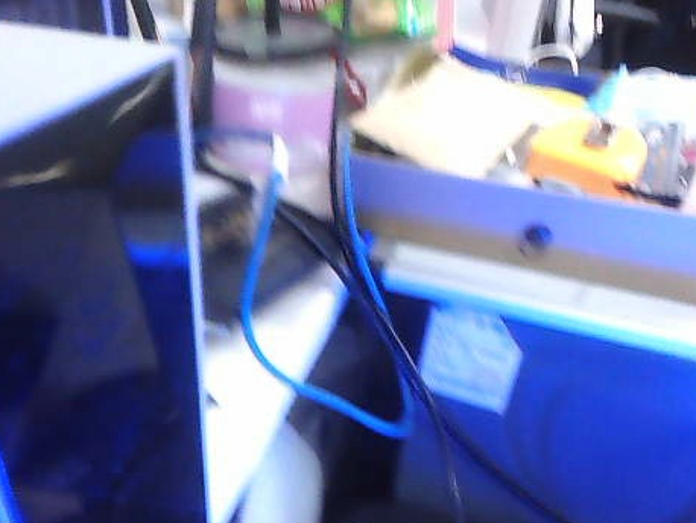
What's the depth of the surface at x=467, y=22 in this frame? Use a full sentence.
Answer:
The distance from the camera to the surface at x=467, y=22 is 0.835 metres.
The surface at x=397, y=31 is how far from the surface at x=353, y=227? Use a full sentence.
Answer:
The direct distance between the surface at x=353, y=227 and the surface at x=397, y=31 works out to 0.316 metres.
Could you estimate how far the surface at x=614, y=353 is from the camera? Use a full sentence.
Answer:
From the lens, the surface at x=614, y=353 is about 0.475 metres away.
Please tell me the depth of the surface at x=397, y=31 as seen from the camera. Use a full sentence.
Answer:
As far as I can tell, the surface at x=397, y=31 is 0.712 metres from the camera.
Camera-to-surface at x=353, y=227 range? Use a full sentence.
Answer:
The distance from the camera to the surface at x=353, y=227 is 0.483 metres.
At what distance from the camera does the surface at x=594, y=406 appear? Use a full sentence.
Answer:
The surface at x=594, y=406 appears at a camera distance of 0.501 metres.
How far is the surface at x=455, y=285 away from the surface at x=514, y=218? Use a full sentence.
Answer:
The surface at x=514, y=218 lies at a distance from the surface at x=455, y=285 of about 0.063 metres.
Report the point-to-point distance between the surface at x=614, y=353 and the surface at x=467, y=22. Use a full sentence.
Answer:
The actual distance between the surface at x=614, y=353 and the surface at x=467, y=22 is close to 0.504 metres.
